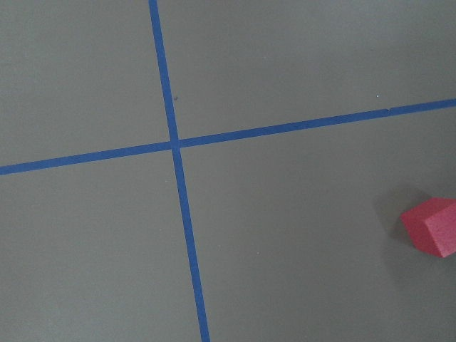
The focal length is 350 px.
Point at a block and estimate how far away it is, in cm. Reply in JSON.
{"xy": [429, 224], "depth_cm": 35.6}
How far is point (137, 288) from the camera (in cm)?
38.8
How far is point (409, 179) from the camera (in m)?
0.410
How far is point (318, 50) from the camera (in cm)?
40.2
